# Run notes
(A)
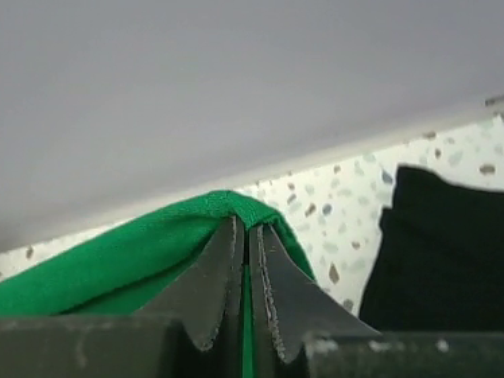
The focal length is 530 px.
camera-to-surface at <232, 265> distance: 10.7cm
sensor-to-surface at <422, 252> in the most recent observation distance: 57.6cm
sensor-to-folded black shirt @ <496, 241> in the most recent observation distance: 55.8cm
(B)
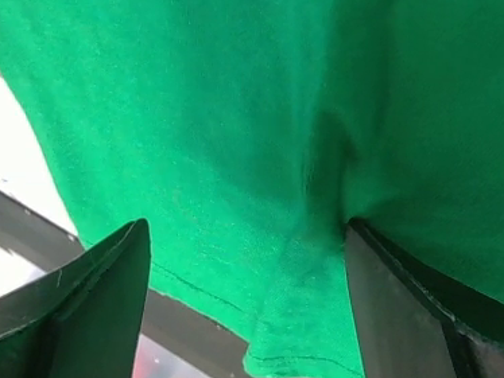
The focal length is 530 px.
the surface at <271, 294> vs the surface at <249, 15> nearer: the surface at <249, 15>
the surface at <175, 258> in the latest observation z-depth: 22.5cm
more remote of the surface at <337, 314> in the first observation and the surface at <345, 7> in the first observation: the surface at <345, 7> in the first observation
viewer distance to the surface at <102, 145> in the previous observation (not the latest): 72.2cm
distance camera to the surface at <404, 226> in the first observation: 59.3cm
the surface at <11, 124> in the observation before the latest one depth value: 67.5cm
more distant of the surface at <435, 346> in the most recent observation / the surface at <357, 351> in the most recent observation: the surface at <357, 351> in the most recent observation
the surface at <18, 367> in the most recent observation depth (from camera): 6.6cm
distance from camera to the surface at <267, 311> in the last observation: 20.0cm
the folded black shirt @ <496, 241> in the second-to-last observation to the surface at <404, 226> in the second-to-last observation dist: 9.5cm
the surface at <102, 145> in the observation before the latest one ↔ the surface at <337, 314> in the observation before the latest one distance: 67.9cm
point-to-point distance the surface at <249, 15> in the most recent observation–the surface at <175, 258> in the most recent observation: 13.5cm
